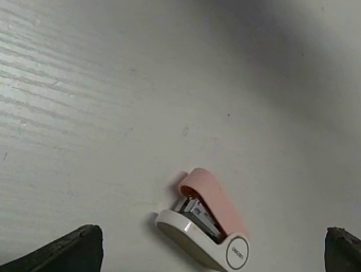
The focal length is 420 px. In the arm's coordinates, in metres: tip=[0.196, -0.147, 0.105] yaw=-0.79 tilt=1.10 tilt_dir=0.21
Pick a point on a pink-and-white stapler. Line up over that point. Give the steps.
Pink-and-white stapler: at (204, 233)
Spot straight below the gripper: (83, 216)
Error right in the image ~ 0.059 m
Error up in the image ~ -0.012 m
Image right, in the arm's axes = (cos(yaw), sin(yaw)) = (cos(-0.79), sin(-0.79)) = (0.704, -0.710)
Image up, in the arm's axes = (-sin(yaw), cos(yaw)) = (0.710, 0.704)
Move = error right * image right + error up * image up = 0.059 * (0.704, -0.710) + (-0.012) * (0.710, 0.704) = (0.033, -0.050) m
New position = tip + move = (0.196, -0.147) + (0.033, -0.050) = (0.229, -0.197) m
Distance to move = sqrt(0.033**2 + (-0.050)**2) = 0.060 m
Lined up already (within 0.02 m)? 0.060 >= 0.02, so no
